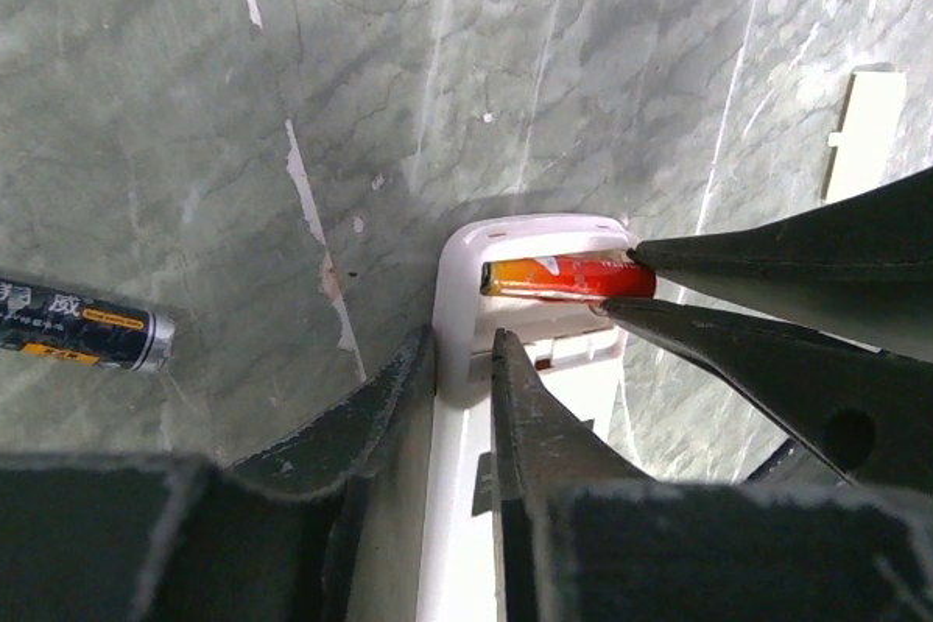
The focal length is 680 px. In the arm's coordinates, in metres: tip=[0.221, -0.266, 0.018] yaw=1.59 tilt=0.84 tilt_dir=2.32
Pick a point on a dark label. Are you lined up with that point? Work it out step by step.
Dark label: pixel (7, 314)
Going straight down, the gripper lands at: (436, 318)
Gap right in the picture ≈ -0.078 m
Gap up in the picture ≈ 0.029 m
Picture right, in the arm's axes = (cos(yaw), sin(yaw)) = (cos(1.59), sin(1.59)) = (-0.019, 1.000)
Picture up, in the arm's axes = (-sin(yaw), cos(yaw)) = (-1.000, -0.019)
Move = gap right × picture right + gap up × picture up = -0.078 × (-0.019, 1.000) + 0.029 × (-1.000, -0.019) = (-0.028, -0.079) m
Target = tip + move = (0.221, -0.266) + (-0.028, -0.079) = (0.193, -0.345) m
Length of the move = √((-0.028)² + (-0.079)²) = 0.084 m
Lined up (within 0.02 m)? 0.084 ≥ 0.02, so no
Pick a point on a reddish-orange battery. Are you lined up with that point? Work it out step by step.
Reddish-orange battery: pixel (594, 278)
Going straight down, the gripper lands at: (436, 318)
Gap right in the picture ≈ 0.028 m
Gap up in the picture ≈ 0.010 m
Picture right, in the arm's axes = (cos(yaw), sin(yaw)) = (cos(1.59), sin(1.59)) = (-0.019, 1.000)
Picture up, in the arm's axes = (-sin(yaw), cos(yaw)) = (-1.000, -0.019)
Move = gap right × picture right + gap up × picture up = 0.028 × (-0.019, 1.000) + 0.010 × (-1.000, -0.019) = (-0.011, 0.028) m
Target = tip + move = (0.221, -0.266) + (-0.011, 0.028) = (0.210, -0.238) m
Length of the move = √((-0.011)² + 0.028²) = 0.030 m
Lined up (within 0.02 m)? 0.030 ≥ 0.02, so no
